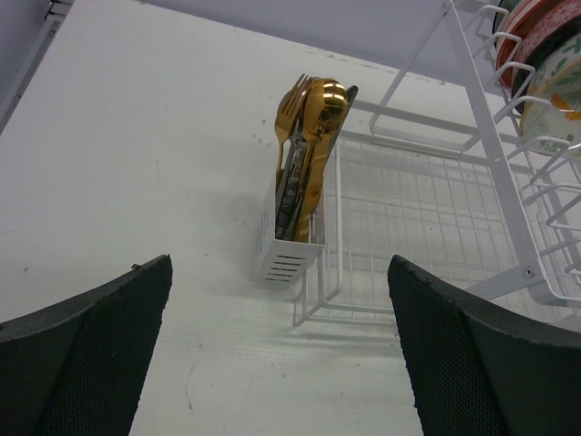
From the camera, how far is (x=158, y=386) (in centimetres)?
34.3

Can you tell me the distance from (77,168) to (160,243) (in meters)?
0.140

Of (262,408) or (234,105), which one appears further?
(234,105)

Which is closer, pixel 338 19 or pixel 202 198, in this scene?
pixel 202 198

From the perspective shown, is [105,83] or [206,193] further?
[105,83]

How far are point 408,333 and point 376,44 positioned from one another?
2.147ft

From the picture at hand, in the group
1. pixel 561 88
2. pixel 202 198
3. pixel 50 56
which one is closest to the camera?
pixel 561 88

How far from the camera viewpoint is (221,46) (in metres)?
0.588

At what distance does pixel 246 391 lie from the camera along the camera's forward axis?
359 millimetres

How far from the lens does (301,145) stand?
32.9 centimetres

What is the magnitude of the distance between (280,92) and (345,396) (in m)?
0.443

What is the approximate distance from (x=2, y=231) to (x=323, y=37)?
566mm

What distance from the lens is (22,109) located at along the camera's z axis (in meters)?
0.448

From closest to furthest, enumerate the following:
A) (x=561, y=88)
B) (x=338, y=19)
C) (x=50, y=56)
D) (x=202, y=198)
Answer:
1. (x=561, y=88)
2. (x=202, y=198)
3. (x=50, y=56)
4. (x=338, y=19)

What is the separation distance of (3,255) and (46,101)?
8.37 inches

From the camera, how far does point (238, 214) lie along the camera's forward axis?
452 millimetres

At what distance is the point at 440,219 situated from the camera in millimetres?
528

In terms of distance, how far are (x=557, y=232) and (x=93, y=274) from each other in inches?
26.77

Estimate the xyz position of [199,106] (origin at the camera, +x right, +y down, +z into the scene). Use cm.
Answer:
(-13.2, -16.1, 51.8)

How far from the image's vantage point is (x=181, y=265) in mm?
404

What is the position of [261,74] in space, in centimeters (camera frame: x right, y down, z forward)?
(-4.7, -23.3, 58.1)

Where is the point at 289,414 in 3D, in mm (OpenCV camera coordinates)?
(-1, 199, 358)

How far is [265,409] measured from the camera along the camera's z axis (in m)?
0.355
